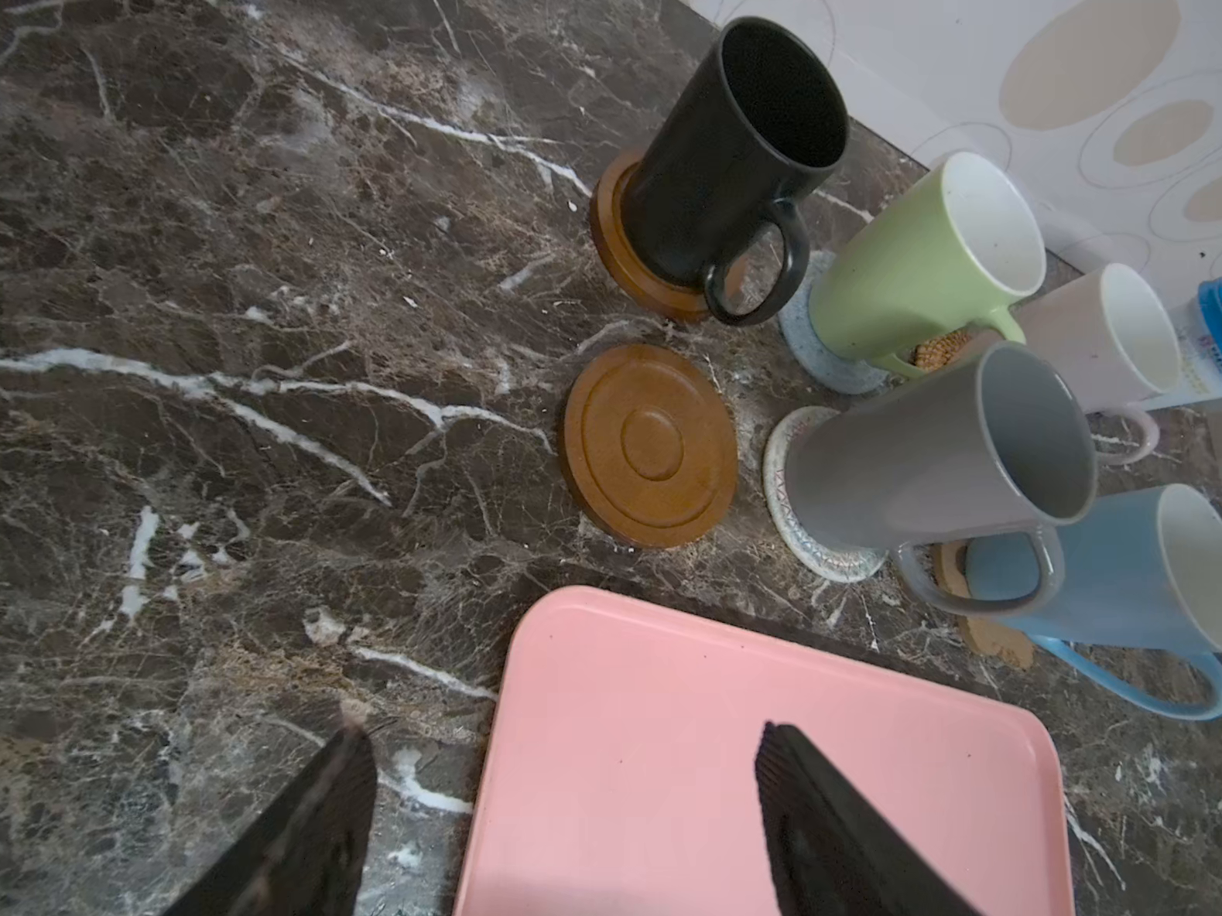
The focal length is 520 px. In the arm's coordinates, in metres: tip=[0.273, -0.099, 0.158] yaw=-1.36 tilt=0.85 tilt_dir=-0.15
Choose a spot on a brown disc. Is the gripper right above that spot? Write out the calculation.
Brown disc: at (622, 258)
Where the gripper would land: (438, 690)
Error right in the image ≈ 0.089 m
Error up in the image ≈ 0.222 m
Image right, in the arm's axes = (cos(yaw), sin(yaw)) = (cos(-1.36), sin(-1.36)) = (0.209, -0.978)
Image up, in the arm's axes = (-sin(yaw), cos(yaw)) = (0.978, 0.209)
Move = error right · image right + error up · image up = 0.089 · (0.209, -0.978) + 0.222 · (0.978, 0.209) = (0.236, -0.041) m
Target = tip + move = (0.273, -0.099) + (0.236, -0.041) = (0.509, -0.140) m
Distance to move = √(0.236² + (-0.041)²) = 0.240 m
Lined up (within 0.02 m)? 0.240 ≥ 0.02, so no
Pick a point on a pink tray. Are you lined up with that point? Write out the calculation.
Pink tray: at (714, 722)
Where the gripper would land: (438, 690)
Error right in the image ≈ 0.141 m
Error up in the image ≈ -0.019 m
Image right, in the arm's axes = (cos(yaw), sin(yaw)) = (cos(-1.36), sin(-1.36)) = (0.209, -0.978)
Image up, in the arm's axes = (-sin(yaw), cos(yaw)) = (0.978, 0.209)
Move = error right · image right + error up · image up = 0.141 · (0.209, -0.978) + (-0.019) · (0.978, 0.209) = (0.011, -0.142) m
Target = tip + move = (0.273, -0.099) + (0.011, -0.142) = (0.284, -0.241) m
Distance to move = √(0.011² + (-0.142)²) = 0.142 m
Lined up (within 0.02 m)? 0.142 ≥ 0.02, so no
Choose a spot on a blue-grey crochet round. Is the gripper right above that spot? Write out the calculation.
Blue-grey crochet round: at (806, 339)
Where the gripper would land: (438, 690)
Error right in the image ≈ 0.234 m
Error up in the image ≈ 0.204 m
Image right, in the arm's axes = (cos(yaw), sin(yaw)) = (cos(-1.36), sin(-1.36)) = (0.209, -0.978)
Image up, in the arm's axes = (-sin(yaw), cos(yaw)) = (0.978, 0.209)
Move = error right · image right + error up · image up = 0.234 · (0.209, -0.978) + 0.204 · (0.978, 0.209) = (0.248, -0.186) m
Target = tip + move = (0.273, -0.099) + (0.248, -0.186) = (0.521, -0.285) m
Distance to move = √(0.248² + (-0.186)²) = 0.310 m
Lined up (within 0.02 m)? 0.310 ≥ 0.02, so no
